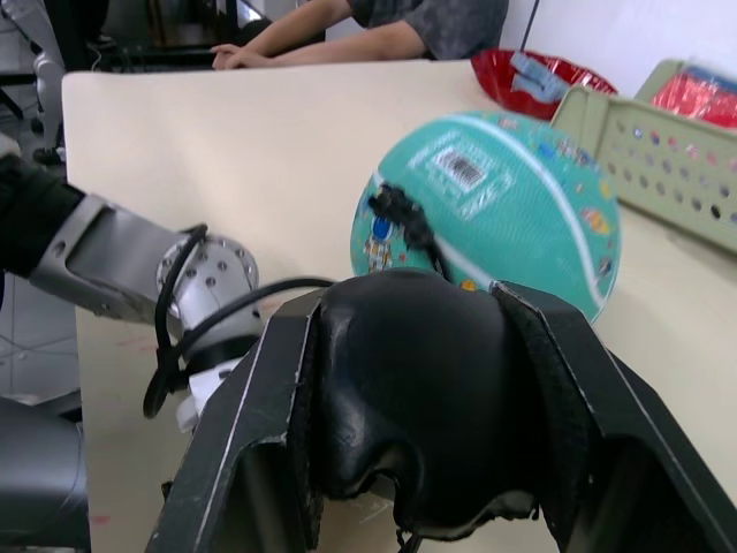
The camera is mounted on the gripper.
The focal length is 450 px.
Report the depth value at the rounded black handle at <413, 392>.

66 millimeters

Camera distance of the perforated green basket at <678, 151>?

467 millimeters

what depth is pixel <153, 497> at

238 millimeters

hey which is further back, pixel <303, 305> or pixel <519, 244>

pixel <519, 244>

